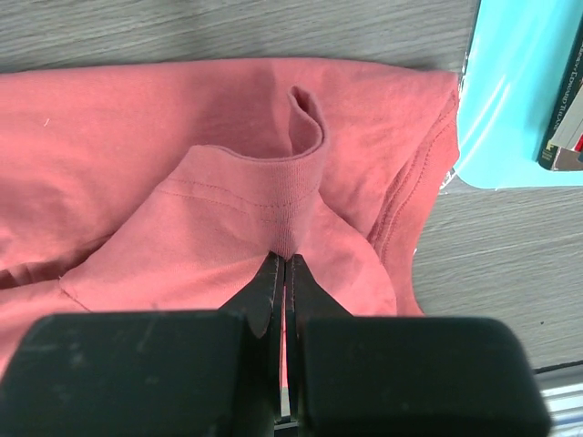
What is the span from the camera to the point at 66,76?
0.18m

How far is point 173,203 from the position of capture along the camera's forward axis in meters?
0.19

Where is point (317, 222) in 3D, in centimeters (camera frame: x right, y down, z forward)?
(1.5, 0.3, 21.5)

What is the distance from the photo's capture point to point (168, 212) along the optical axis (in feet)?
0.63

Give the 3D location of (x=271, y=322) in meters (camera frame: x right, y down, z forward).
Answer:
(-0.005, 0.022, 0.075)

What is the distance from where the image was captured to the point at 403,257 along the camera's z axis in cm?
24.9

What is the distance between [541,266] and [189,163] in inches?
10.86

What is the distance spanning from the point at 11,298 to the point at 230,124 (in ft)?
0.58

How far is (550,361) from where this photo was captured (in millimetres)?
338

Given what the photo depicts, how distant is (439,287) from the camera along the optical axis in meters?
0.28

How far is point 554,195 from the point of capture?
249 mm

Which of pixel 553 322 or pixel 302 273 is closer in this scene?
pixel 302 273

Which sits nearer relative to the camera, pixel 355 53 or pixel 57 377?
pixel 57 377

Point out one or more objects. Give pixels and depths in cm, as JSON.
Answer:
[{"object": "turquoise mat", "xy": [510, 91], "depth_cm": 21.0}]

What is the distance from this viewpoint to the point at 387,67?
0.19m

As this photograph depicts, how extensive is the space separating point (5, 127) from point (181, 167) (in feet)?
0.31

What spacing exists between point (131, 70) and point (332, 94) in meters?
0.11

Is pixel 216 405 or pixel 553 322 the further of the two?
pixel 553 322
